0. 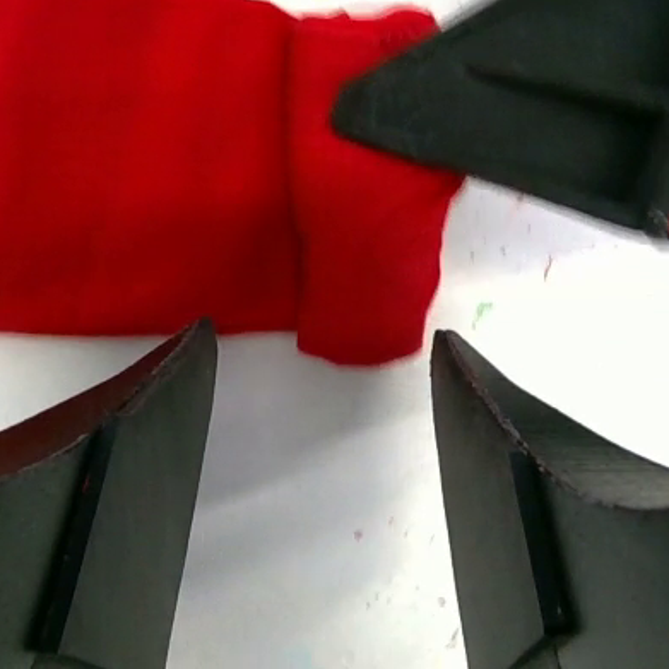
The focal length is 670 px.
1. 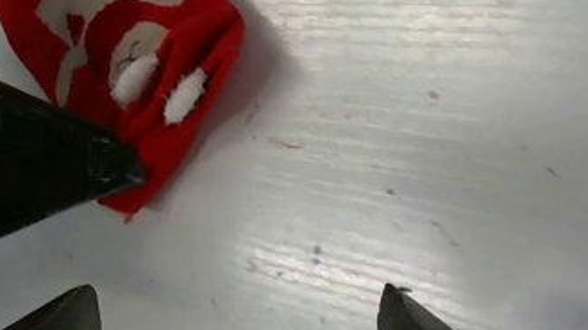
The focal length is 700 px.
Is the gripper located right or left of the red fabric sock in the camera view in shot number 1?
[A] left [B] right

[B] right

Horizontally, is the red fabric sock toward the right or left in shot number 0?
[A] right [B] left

[B] left

